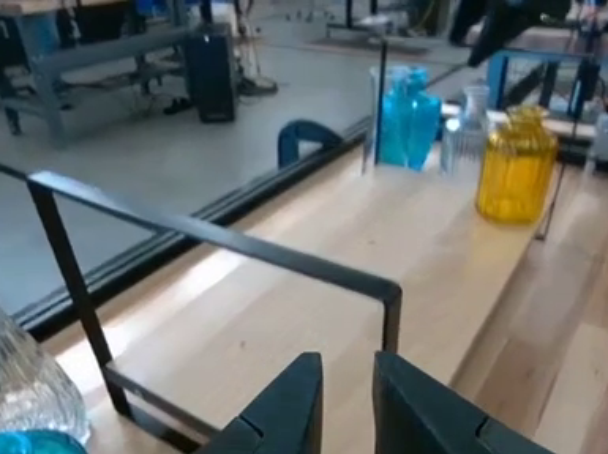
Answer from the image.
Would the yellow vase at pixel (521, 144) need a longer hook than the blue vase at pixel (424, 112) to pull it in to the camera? no
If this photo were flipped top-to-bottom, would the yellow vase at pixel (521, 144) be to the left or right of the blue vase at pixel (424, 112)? right
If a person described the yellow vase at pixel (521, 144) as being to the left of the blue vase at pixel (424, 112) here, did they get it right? no
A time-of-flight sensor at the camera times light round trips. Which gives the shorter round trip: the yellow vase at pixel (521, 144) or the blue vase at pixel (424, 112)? the yellow vase
